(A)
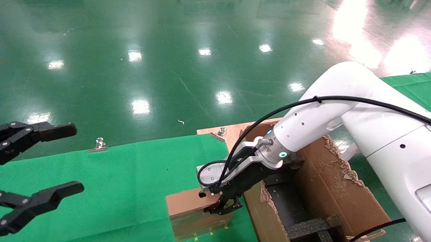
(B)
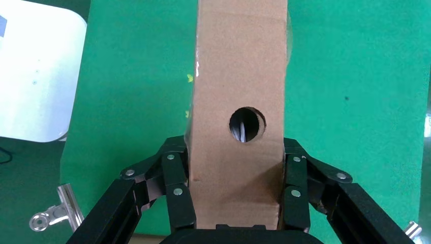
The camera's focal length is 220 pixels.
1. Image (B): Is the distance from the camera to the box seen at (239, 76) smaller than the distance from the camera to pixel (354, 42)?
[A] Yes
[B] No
[A]
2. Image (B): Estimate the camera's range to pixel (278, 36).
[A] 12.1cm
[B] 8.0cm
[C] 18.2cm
[A]
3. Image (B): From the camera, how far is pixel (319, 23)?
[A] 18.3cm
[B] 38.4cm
[B]
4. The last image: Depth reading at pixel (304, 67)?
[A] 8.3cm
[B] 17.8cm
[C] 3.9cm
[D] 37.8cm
[D]
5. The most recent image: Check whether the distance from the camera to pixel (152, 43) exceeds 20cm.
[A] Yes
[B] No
[A]
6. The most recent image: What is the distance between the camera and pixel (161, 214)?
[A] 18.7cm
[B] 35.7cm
[B]
